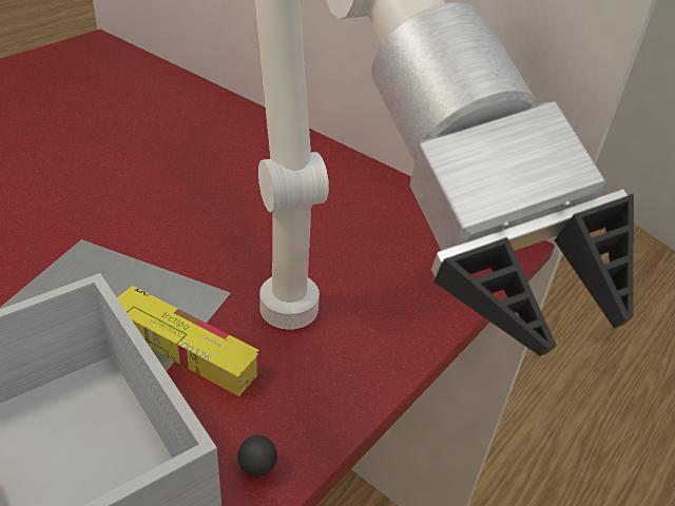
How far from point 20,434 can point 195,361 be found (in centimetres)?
19.3

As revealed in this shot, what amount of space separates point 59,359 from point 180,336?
133mm

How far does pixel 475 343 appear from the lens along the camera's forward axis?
1.204 meters

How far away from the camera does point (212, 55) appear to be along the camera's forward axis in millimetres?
1301

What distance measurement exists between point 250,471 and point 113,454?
0.477 feet

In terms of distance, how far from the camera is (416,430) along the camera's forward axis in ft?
4.757

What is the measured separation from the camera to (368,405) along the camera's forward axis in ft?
2.439

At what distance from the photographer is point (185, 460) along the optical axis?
539 mm

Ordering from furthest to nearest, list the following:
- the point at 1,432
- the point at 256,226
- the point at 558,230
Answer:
the point at 256,226, the point at 1,432, the point at 558,230

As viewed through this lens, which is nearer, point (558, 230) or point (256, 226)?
point (558, 230)

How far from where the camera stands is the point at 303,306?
2.652 ft

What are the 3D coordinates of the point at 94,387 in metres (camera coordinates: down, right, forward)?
(0.150, -0.272, 0.731)

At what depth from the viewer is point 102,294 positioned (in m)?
0.679

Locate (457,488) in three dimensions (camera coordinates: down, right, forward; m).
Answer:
(0.516, 0.262, 1.452)

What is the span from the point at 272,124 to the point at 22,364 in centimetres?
36.8

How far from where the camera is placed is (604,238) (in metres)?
0.330

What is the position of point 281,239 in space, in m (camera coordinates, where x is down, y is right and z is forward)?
(-0.015, -0.065, 0.752)

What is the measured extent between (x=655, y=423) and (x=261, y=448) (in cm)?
162.2

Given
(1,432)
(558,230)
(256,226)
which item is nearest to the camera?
(558,230)

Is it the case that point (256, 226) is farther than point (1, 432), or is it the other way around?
point (256, 226)

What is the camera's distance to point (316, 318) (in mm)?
842

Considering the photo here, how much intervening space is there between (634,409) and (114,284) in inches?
64.13
